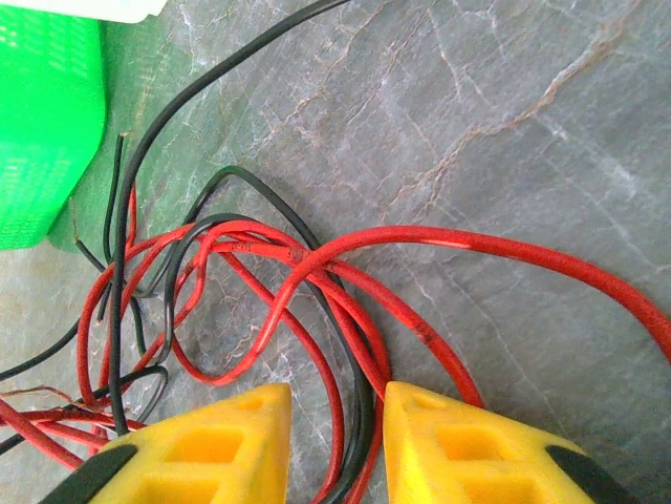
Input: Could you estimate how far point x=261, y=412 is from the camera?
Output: 0.076 m
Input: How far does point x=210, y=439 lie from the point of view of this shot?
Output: 0.071 m
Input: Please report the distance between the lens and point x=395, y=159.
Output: 0.106 m
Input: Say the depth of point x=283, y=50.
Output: 0.142 m
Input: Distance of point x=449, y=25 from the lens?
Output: 0.098 m
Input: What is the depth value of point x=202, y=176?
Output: 0.175 m
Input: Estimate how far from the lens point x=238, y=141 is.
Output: 0.157 m
